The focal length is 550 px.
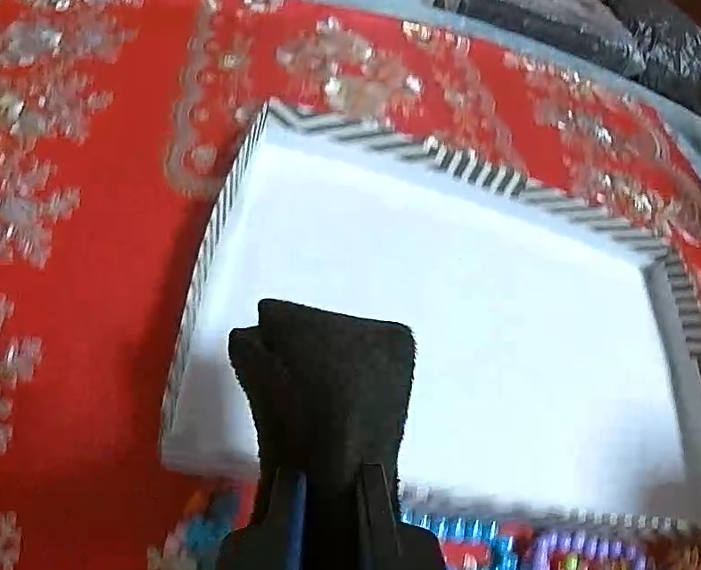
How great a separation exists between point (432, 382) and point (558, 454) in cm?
8.5

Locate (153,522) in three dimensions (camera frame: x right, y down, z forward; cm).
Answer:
(-8.3, 9.8, 20.5)

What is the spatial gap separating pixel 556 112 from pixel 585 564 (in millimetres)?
452

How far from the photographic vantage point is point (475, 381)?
0.293 metres

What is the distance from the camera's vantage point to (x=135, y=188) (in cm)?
31.1

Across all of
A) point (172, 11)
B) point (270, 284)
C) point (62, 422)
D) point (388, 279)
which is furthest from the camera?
point (172, 11)

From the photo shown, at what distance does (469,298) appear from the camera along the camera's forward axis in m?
0.329

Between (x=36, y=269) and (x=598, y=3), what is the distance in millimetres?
917

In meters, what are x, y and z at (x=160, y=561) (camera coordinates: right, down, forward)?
(-0.079, 0.112, 0.195)

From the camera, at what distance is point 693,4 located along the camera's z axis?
103.9 centimetres

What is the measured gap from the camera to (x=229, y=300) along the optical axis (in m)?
0.279

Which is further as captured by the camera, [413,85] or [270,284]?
[413,85]

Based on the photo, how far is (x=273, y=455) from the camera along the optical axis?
0.412 feet

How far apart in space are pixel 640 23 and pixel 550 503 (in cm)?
86.4

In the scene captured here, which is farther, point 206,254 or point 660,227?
point 660,227

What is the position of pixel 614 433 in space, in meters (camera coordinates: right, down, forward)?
(0.164, 0.088, 0.301)

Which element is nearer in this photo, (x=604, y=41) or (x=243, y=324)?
(x=243, y=324)

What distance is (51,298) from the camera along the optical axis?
252 millimetres

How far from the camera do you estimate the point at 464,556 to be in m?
0.233

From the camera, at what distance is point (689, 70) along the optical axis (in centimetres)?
79.8

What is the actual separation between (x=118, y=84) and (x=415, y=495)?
0.347 metres

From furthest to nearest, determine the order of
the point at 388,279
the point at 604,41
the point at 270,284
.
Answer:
the point at 604,41 → the point at 388,279 → the point at 270,284
